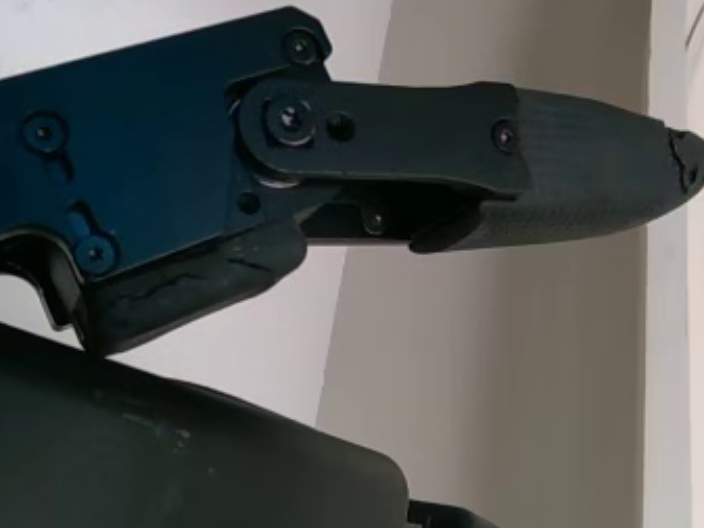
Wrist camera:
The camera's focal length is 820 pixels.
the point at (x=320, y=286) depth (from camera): 0.723 metres.
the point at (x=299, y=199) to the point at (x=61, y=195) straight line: 0.025 metres.
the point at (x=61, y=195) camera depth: 0.076 metres.
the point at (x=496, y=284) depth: 0.839 metres.
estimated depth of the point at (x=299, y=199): 0.088 metres.
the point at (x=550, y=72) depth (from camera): 0.929 metres.
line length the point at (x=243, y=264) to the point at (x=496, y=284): 0.768 metres.
